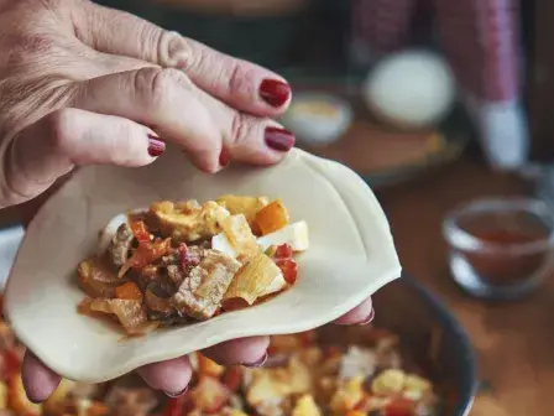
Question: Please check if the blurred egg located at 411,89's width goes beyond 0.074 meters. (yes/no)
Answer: No

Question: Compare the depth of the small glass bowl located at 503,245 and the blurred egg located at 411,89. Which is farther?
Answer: blurred egg

